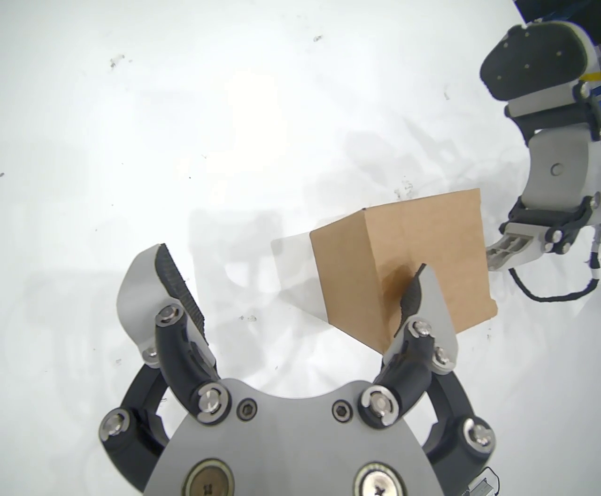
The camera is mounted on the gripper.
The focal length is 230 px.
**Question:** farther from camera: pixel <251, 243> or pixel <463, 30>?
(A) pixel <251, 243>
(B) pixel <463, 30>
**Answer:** B

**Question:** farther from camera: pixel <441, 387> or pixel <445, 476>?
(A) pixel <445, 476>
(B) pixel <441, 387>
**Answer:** B

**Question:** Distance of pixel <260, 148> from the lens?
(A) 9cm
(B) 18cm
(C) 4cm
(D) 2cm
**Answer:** B

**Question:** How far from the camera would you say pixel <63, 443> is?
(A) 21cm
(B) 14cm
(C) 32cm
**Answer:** B

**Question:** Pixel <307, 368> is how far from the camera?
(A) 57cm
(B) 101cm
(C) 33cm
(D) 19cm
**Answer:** D

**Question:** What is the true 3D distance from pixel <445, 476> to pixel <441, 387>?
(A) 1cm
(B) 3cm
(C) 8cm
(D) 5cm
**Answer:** B

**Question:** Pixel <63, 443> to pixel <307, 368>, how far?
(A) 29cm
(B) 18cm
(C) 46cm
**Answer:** B

